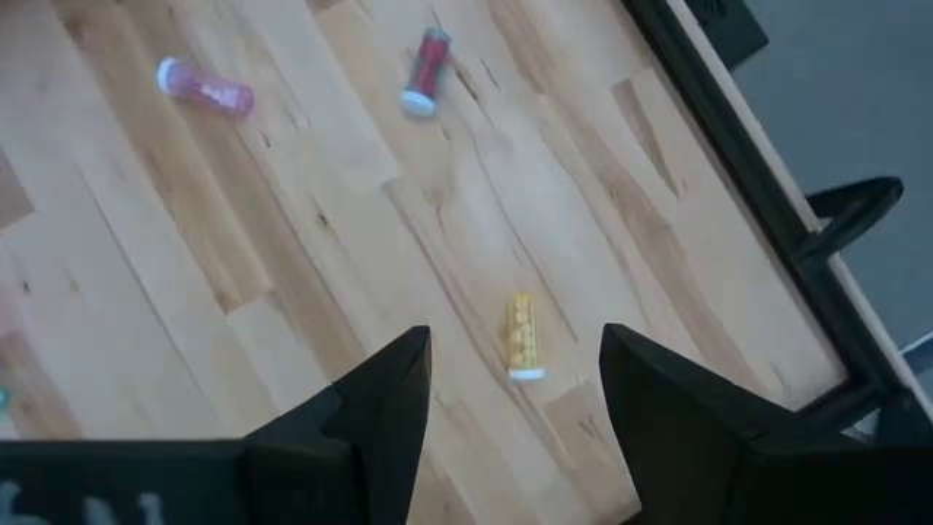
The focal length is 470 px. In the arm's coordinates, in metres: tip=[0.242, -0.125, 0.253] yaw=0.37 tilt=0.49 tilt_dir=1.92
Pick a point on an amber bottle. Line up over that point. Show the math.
Amber bottle: pixel (521, 336)
Spot straight below the gripper: (483, 332)
Gap right in the picture ≈ 0.029 m
Gap up in the picture ≈ -0.004 m
Picture right, in the arm's axes = (cos(yaw), sin(yaw)) = (cos(0.37), sin(0.37)) = (0.932, 0.362)
Picture up, in the arm's axes = (-sin(yaw), cos(yaw)) = (-0.362, 0.932)
Move = gap right × picture right + gap up × picture up = 0.029 × (0.932, 0.362) + (-0.004) × (-0.362, 0.932) = (0.028, 0.007) m
Target = tip + move = (0.242, -0.125) + (0.028, 0.007) = (0.270, -0.118) m
Length of the move = √(0.028² + 0.007²) = 0.029 m
Lined up before moving (within 0.02 m)? 0.029 ≥ 0.02, so no
